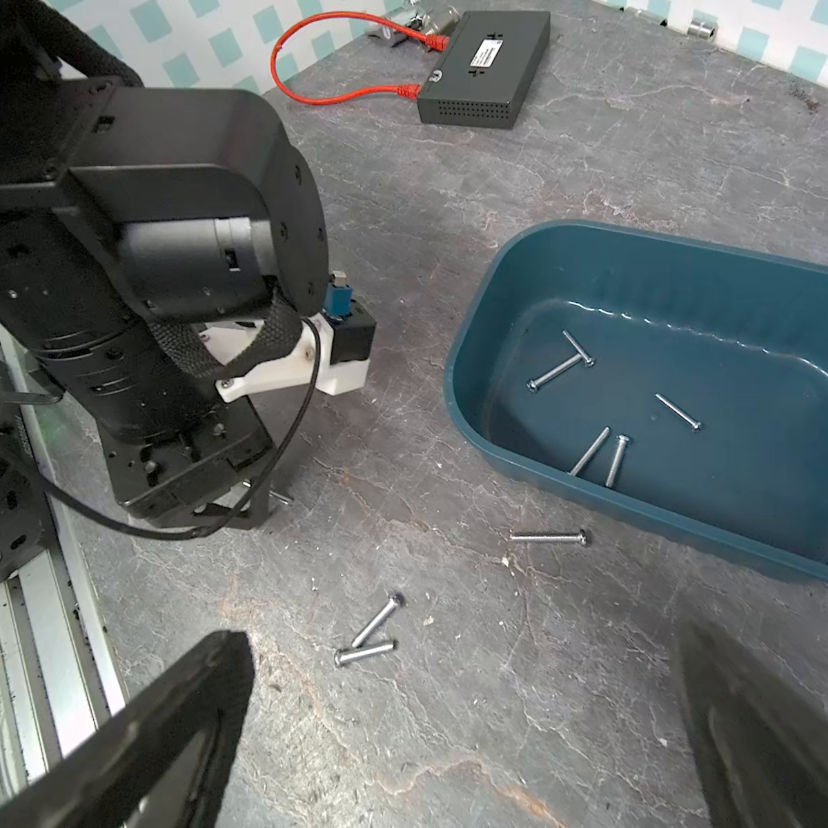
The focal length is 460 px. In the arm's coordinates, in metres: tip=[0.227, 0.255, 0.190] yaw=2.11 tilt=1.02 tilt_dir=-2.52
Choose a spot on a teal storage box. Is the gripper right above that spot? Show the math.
Teal storage box: at (740, 544)
Going straight down, the gripper lands at: (504, 689)
Offset right in the image ≈ 0.109 m
Offset up in the image ≈ 0.051 m
Image right, in the arm's axes = (cos(yaw), sin(yaw)) = (cos(2.11), sin(2.11)) = (-0.513, 0.858)
Image up, in the arm's axes = (-sin(yaw), cos(yaw)) = (-0.858, -0.513)
Move = offset right × image right + offset up × image up = 0.109 × (-0.513, 0.858) + 0.051 × (-0.858, -0.513) = (-0.100, 0.067) m
New position = tip + move = (0.227, 0.255) + (-0.100, 0.067) = (0.127, 0.322) m
Distance to move = √((-0.100)² + 0.067²) = 0.120 m
Lined up (within 0.02 m)? 0.120 ≥ 0.02, so no
